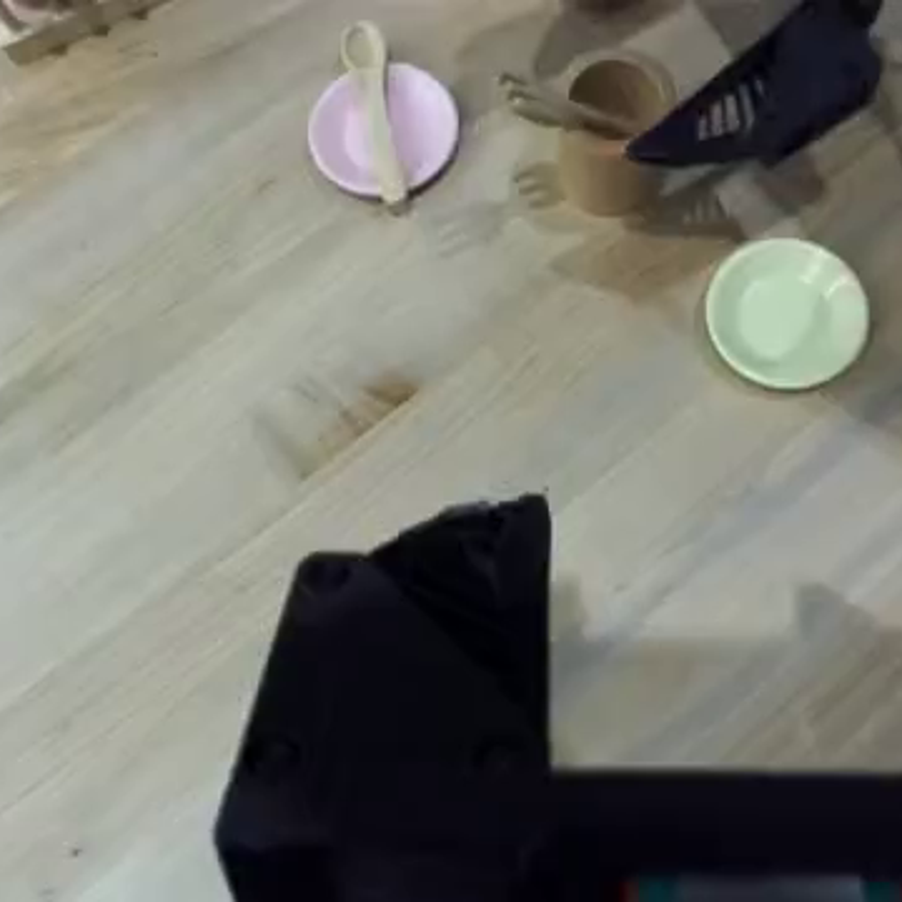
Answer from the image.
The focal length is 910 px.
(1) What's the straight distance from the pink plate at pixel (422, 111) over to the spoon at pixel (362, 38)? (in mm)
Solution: 62 mm
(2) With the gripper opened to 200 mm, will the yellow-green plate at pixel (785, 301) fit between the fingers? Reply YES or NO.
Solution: YES
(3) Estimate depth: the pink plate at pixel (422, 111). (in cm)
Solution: 48.9 cm
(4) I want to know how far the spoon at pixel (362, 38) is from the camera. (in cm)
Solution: 50.6 cm
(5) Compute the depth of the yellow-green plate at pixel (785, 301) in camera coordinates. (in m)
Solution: 0.459 m
